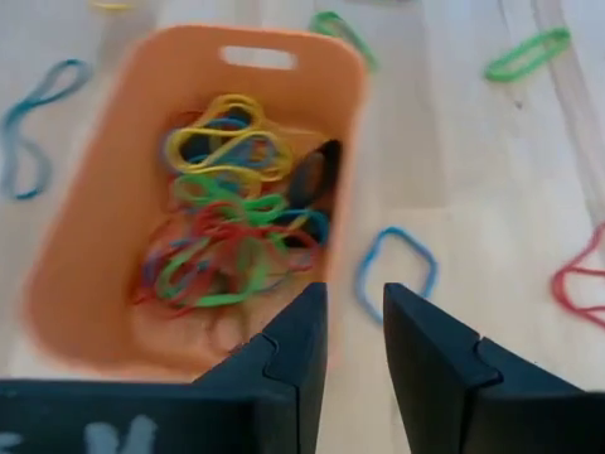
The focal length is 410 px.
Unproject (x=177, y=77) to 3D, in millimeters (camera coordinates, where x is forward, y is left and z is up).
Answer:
(274, 84, 100)

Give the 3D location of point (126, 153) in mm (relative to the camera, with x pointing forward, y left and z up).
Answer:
(264, 114, 48)

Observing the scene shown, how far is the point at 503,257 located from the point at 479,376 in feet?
0.75

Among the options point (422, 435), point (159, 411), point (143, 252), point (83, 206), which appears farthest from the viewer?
point (143, 252)

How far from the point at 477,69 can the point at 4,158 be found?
37.9 cm

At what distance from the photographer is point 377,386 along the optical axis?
237 millimetres

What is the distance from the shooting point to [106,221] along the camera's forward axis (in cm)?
24.0

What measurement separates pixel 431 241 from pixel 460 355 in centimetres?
21.3

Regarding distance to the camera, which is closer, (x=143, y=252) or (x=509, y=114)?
(x=143, y=252)

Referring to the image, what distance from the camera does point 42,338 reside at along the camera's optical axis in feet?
0.59

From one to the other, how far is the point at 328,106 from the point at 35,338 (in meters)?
0.21

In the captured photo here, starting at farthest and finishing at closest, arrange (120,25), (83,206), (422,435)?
1. (120,25)
2. (83,206)
3. (422,435)

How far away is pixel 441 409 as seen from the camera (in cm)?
6.7

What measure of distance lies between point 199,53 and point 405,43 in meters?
0.18

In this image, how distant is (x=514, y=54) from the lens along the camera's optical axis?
1.078 ft

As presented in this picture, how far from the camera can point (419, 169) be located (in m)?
0.29

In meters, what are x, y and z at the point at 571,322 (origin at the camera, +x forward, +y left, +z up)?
(0.244, -0.164, -0.058)

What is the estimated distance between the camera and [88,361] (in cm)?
19.3

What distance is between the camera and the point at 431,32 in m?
0.34

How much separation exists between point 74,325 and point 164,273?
5.6 cm

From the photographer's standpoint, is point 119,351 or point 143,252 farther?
point 143,252

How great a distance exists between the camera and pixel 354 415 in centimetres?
23.1
